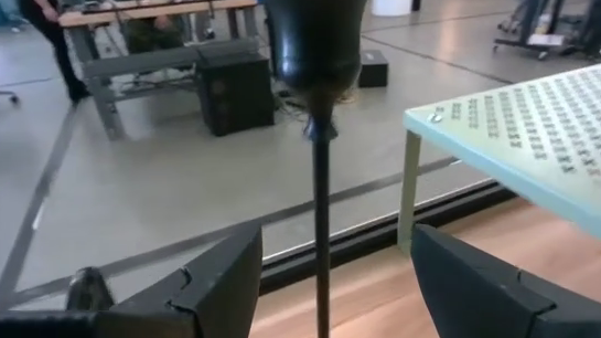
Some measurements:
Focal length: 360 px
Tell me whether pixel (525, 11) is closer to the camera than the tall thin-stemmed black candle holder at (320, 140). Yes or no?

No.

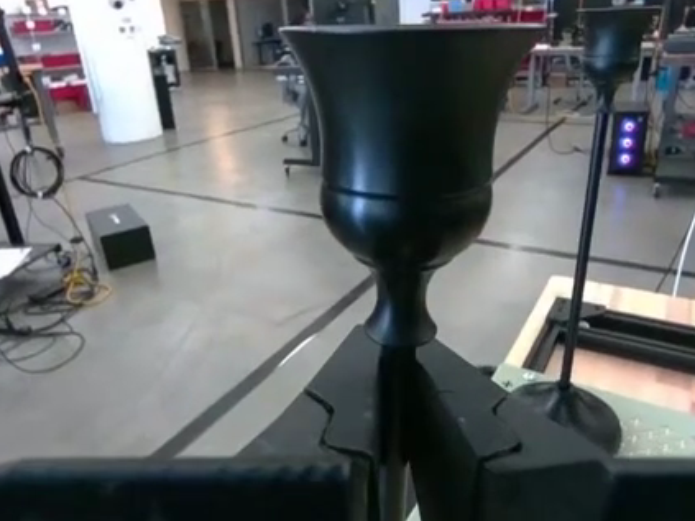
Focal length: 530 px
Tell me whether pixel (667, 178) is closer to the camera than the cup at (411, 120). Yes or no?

No.

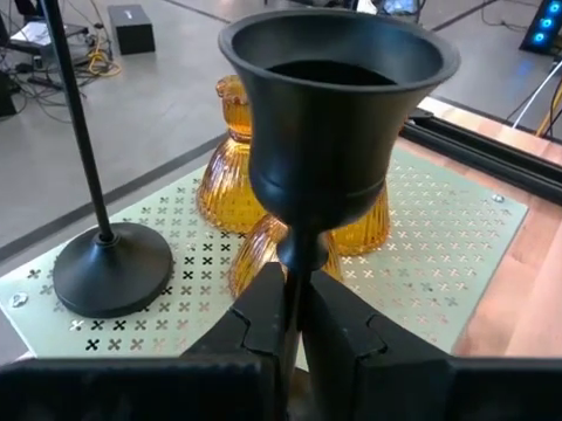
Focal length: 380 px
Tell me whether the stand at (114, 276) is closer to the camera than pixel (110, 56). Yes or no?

Yes.

